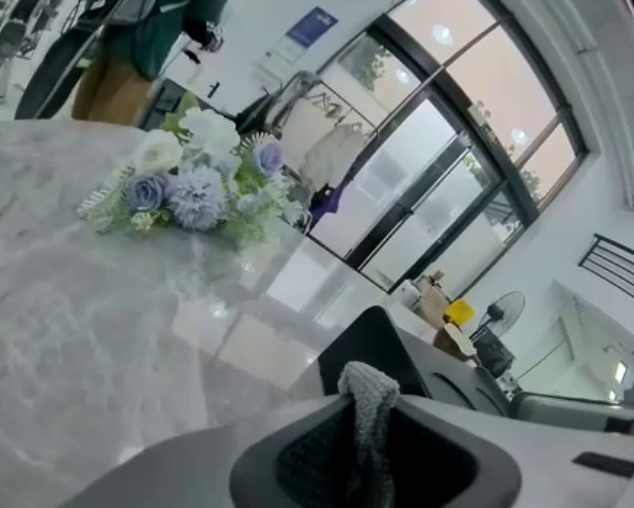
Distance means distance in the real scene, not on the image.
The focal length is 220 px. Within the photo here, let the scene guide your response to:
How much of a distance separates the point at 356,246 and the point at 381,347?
8.923ft

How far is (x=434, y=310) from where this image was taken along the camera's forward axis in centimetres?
245.3

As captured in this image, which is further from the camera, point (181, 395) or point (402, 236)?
point (402, 236)

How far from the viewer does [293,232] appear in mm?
454

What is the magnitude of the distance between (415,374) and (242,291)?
165mm

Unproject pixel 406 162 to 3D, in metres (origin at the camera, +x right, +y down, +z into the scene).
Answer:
(1.013, -1.124, 2.425)

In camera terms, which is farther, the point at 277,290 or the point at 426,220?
the point at 426,220

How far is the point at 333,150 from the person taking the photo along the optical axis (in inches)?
84.02

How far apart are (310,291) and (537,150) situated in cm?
393.5

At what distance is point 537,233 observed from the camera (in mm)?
2256

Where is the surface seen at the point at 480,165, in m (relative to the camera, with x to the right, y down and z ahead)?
(2.038, -1.247, 2.315)

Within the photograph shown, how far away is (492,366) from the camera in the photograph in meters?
2.151

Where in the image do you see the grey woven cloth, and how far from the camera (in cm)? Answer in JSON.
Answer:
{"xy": [371, 403], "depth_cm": 7.5}

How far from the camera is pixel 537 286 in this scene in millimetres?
2477

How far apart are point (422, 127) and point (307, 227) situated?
70.46 inches

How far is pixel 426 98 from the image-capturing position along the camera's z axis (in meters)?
2.150

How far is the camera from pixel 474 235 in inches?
103.87

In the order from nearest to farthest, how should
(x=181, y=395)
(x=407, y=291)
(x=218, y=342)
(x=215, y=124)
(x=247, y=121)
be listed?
(x=181, y=395)
(x=218, y=342)
(x=215, y=124)
(x=247, y=121)
(x=407, y=291)
